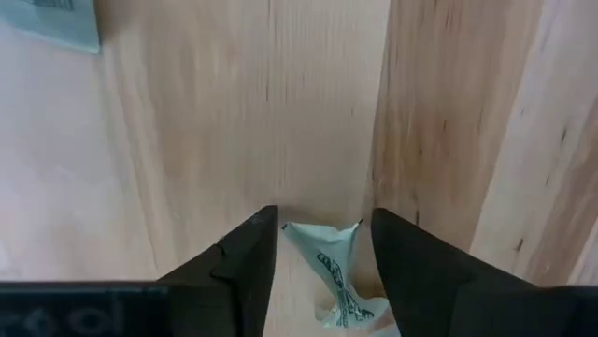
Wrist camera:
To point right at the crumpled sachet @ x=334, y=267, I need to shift 0.1 inches right and 0.6 inches down.
